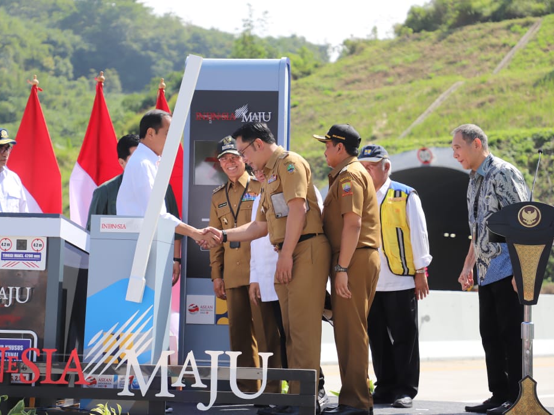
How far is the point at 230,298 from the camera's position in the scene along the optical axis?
43.1 ft

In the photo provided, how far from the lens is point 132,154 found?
12561 millimetres

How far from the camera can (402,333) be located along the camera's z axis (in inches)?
518

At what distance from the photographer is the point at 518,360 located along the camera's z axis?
11807 mm

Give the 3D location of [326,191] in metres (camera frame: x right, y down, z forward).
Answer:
(0.88, -0.29, 29.17)

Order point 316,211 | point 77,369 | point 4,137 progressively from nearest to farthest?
point 77,369 → point 316,211 → point 4,137

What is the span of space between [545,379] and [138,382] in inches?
491

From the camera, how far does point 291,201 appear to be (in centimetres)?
1065

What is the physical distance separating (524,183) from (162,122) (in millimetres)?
2857

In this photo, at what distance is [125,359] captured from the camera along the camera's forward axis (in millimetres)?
9171

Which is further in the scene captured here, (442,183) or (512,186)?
(442,183)

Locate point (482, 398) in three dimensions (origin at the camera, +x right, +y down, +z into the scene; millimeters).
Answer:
(2118, 1967, 16846)

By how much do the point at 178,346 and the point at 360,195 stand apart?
4287 mm

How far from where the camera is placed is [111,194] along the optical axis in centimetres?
1355

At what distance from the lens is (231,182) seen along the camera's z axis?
13.7 meters

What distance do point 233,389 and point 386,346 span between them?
4653 millimetres

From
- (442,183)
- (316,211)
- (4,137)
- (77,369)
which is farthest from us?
(442,183)

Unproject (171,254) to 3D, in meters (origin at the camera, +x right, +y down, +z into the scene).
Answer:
(-0.68, 0.30, 10.48)

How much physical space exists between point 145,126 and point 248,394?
4177 mm

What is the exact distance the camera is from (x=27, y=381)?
915 centimetres

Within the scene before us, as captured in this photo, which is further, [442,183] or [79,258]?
[442,183]

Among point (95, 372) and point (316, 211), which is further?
point (316, 211)

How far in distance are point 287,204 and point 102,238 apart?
1.51 meters
